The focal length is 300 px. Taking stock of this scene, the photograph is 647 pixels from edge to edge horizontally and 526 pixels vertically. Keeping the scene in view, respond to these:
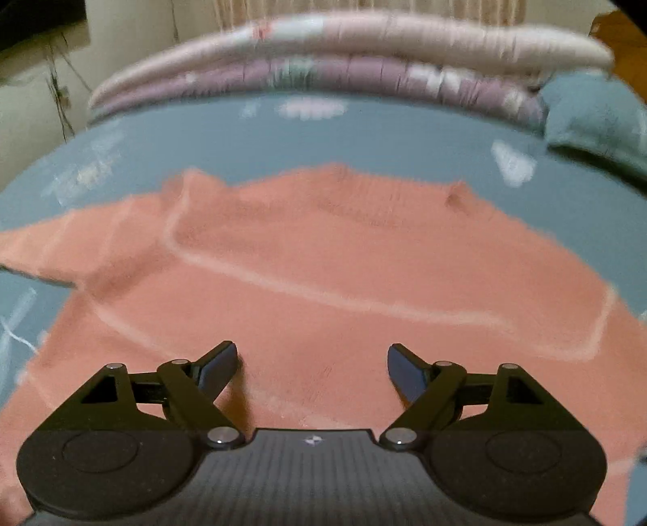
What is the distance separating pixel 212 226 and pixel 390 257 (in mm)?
161

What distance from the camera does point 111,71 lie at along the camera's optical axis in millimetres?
1266

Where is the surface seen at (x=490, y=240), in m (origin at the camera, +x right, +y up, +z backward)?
(0.148, 0.031, -0.220)

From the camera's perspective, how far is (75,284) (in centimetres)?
23.5

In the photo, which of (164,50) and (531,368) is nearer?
(531,368)

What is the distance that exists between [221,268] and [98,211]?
247 mm

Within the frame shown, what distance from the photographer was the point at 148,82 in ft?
2.51

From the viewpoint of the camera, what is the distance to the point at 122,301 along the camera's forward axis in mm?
213

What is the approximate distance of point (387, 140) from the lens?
0.41 metres

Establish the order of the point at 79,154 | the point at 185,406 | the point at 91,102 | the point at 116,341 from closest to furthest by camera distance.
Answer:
the point at 185,406 → the point at 116,341 → the point at 79,154 → the point at 91,102

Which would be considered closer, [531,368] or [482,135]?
[531,368]

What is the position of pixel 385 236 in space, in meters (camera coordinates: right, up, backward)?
(0.058, 0.034, -0.240)

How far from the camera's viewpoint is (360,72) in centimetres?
56.5

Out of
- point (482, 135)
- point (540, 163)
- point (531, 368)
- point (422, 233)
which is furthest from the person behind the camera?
point (482, 135)

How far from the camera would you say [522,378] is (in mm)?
72

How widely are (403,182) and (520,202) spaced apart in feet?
0.50

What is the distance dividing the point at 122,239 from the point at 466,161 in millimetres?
442

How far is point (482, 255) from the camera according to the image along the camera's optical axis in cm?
21.0

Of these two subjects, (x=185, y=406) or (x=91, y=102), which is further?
(x=91, y=102)

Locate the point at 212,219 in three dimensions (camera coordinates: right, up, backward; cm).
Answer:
(-9.7, 5.4, -26.9)

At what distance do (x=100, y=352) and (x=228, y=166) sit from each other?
0.29m

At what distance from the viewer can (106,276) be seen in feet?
0.74

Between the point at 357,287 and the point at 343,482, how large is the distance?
0.16m
